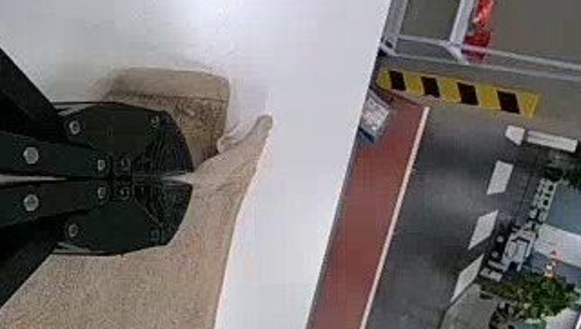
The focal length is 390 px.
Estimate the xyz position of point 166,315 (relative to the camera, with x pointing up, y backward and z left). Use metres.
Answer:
(-0.120, -0.316, 0.098)

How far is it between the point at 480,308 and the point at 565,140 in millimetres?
3901

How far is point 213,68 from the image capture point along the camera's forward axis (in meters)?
0.282

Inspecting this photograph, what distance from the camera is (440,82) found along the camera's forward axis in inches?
74.32

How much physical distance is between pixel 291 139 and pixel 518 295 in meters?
8.949

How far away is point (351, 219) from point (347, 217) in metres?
0.052

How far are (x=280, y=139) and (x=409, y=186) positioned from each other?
9.618 feet

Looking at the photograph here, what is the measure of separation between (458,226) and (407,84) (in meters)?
3.581

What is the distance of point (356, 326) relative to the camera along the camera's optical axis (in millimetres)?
3086

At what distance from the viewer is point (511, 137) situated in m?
6.200

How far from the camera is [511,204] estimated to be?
27.955ft

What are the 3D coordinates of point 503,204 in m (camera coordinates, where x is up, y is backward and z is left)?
(-0.816, -7.661, -4.370)

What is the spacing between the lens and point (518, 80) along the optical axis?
166.0 cm

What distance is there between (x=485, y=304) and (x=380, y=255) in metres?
6.733

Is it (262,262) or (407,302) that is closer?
(262,262)

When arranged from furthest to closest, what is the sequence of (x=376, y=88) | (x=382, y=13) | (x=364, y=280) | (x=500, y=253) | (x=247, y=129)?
(x=500, y=253)
(x=364, y=280)
(x=376, y=88)
(x=382, y=13)
(x=247, y=129)

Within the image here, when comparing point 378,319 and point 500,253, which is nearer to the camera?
point 378,319

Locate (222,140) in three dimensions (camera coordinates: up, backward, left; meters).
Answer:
(0.018, -0.309, 0.052)

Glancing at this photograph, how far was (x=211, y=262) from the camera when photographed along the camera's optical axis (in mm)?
333

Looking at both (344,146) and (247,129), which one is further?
(344,146)

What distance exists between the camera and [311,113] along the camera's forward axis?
1.239 ft

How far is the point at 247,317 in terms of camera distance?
0.397m

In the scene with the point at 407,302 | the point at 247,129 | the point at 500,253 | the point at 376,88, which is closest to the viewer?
the point at 247,129
